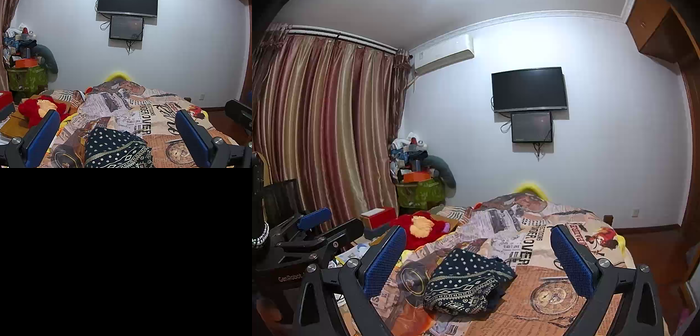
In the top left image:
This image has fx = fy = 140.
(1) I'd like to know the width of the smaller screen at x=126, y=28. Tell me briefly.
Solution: That'd be about 0.395 m.
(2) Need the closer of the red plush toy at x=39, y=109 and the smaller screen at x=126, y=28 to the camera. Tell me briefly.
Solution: It looks like the red plush toy is nearer.
